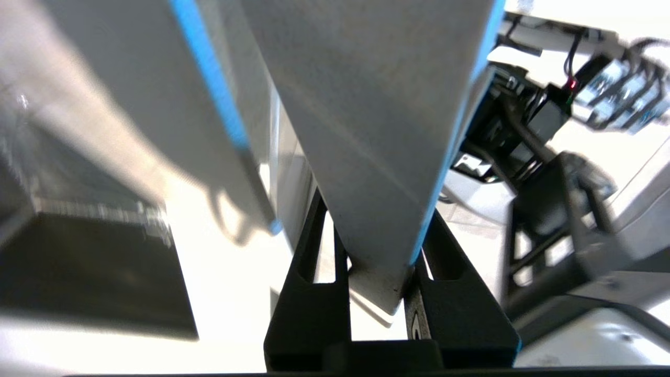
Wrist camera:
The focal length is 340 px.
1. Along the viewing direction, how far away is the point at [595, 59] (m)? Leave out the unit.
0.723
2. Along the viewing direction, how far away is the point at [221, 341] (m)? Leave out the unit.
0.523
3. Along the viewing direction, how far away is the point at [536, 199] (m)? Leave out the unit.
0.693
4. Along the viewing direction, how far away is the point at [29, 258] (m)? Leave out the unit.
0.610
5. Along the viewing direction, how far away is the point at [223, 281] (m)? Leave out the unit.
0.398
